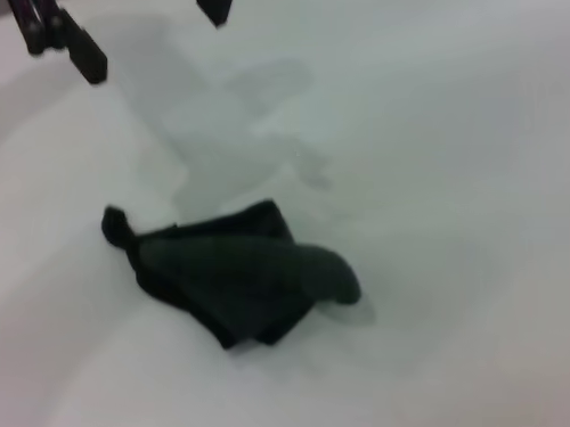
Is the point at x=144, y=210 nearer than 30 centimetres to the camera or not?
No.
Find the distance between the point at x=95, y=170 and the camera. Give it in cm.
Maybe 47.8 centimetres.
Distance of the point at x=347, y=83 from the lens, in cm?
Somewhere near 51.3 centimetres.
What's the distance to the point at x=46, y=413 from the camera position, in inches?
I'd estimate 13.5 inches.
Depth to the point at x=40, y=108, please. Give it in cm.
Looks like 54.3 centimetres.
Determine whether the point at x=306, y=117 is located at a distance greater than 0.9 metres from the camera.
No.
